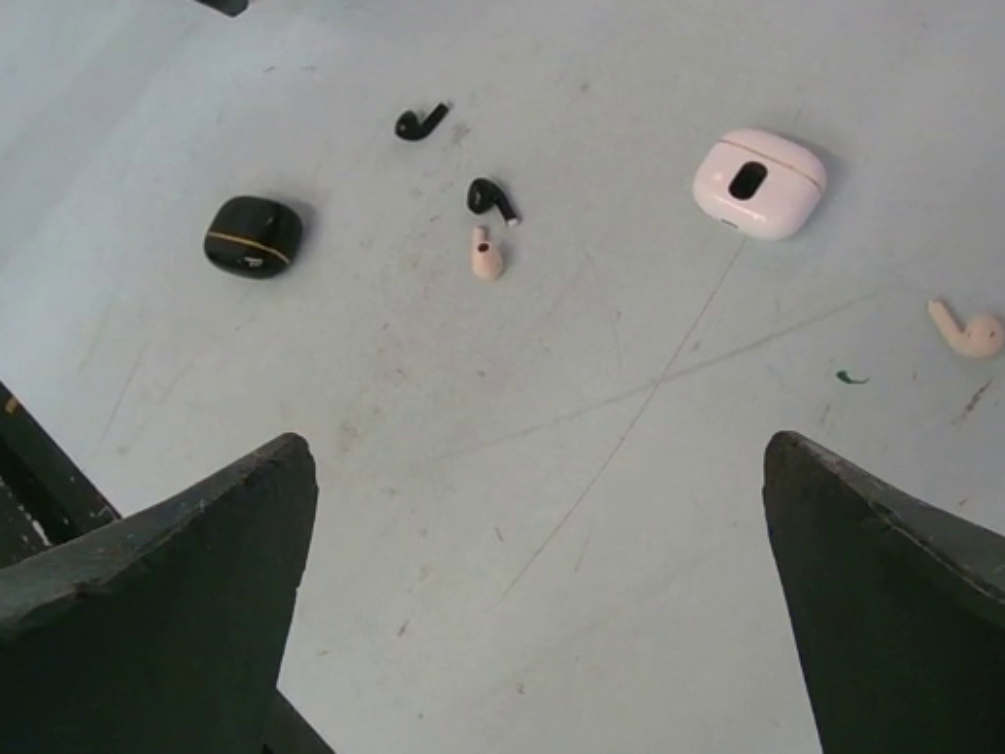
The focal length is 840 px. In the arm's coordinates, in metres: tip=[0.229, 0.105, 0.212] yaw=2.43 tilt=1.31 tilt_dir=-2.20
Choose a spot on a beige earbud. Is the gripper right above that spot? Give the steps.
Beige earbud: pixel (487, 254)
Where the gripper would land: (699, 593)
Offset right in the image ≈ -0.086 m
Offset up in the image ≈ 0.161 m
Image right, in the arm's axes = (cos(yaw), sin(yaw)) = (cos(2.43), sin(2.43)) = (-0.757, 0.653)
Image up, in the arm's axes = (-sin(yaw), cos(yaw)) = (-0.653, -0.757)
Move = offset right × image right + offset up × image up = -0.086 × (-0.757, 0.653) + 0.161 × (-0.653, -0.757) = (-0.040, -0.178) m
Goal = tip + move = (0.229, 0.105) + (-0.040, -0.178) = (0.189, -0.073) m
Length of the move = √((-0.040)² + (-0.178)²) = 0.182 m
Lined up (within 0.02 m)? 0.182 ≥ 0.02, so no
